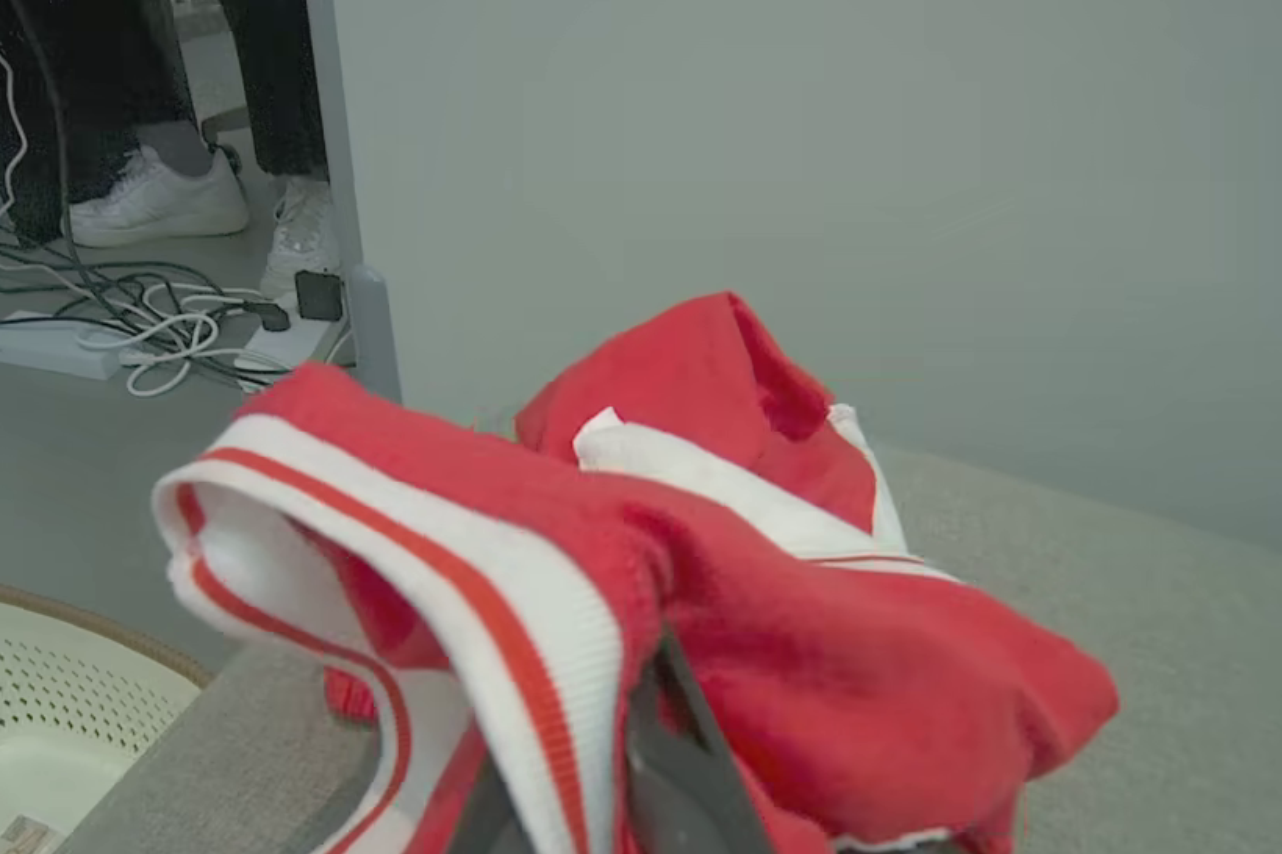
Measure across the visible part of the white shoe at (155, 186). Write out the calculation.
Real size ≈ 13.7 cm
Opposite edges: (152, 151), (161, 238)
Apparent size = √((161 − 152)² + (238 − 151)²) = 87 px
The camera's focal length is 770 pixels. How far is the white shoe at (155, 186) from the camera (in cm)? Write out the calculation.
Distance = focal length × real size / apparent size = 770 × 13.7 / 87 = 121.3 cm
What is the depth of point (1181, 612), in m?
0.28
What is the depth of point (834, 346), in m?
0.62
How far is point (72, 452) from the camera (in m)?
0.89
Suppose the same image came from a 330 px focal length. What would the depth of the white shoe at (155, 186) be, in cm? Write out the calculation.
Distance = focal length × real size / apparent size = 330 × 13.7 / 87 = 52.0 cm
